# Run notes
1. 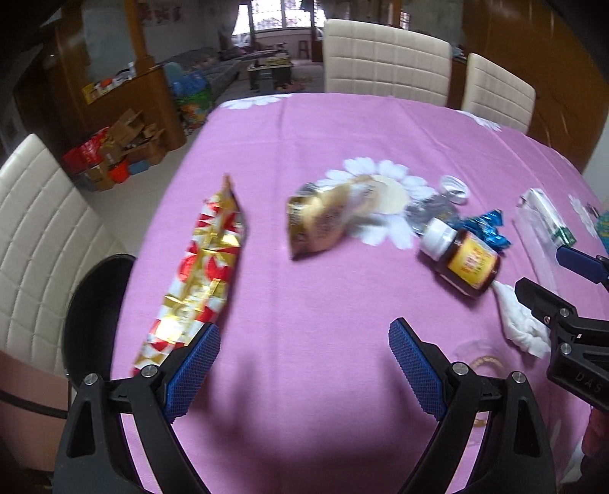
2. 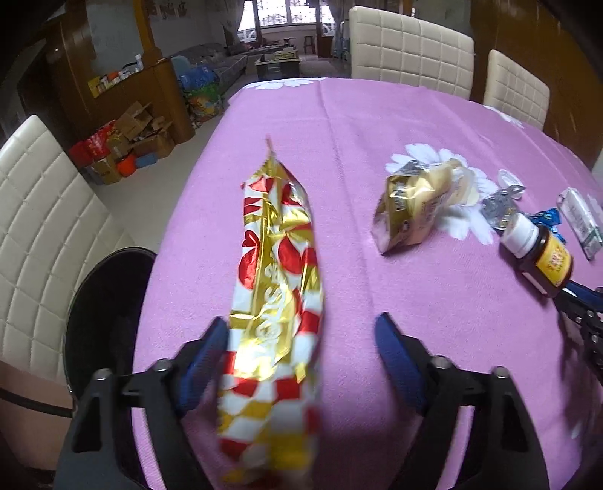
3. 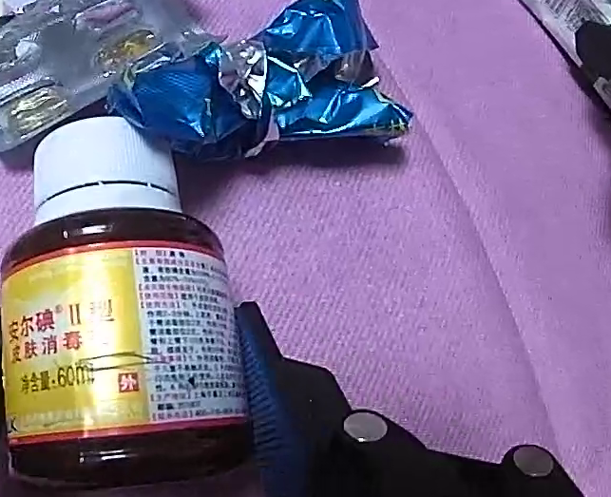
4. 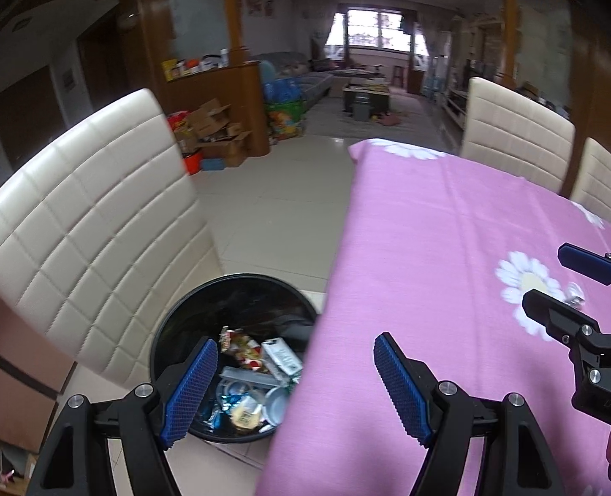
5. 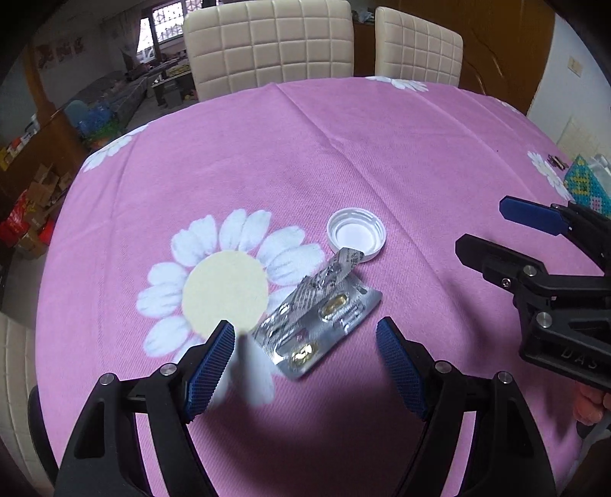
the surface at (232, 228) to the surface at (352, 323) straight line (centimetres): 10.7
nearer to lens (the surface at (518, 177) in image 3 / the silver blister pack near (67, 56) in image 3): silver blister pack near (67, 56) in image 3
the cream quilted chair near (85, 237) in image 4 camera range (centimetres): 26.9
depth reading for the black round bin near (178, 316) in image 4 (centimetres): 31.3
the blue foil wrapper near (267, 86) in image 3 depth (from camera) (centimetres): 13.0
